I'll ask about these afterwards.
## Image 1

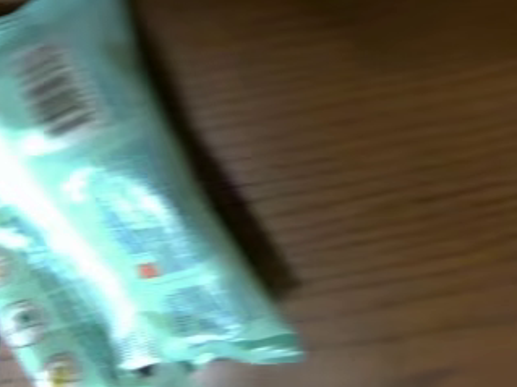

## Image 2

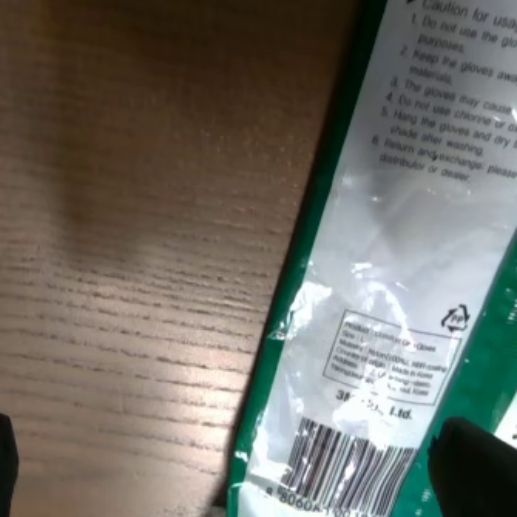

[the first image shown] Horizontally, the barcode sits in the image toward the left.
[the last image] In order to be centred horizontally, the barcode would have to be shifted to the left.
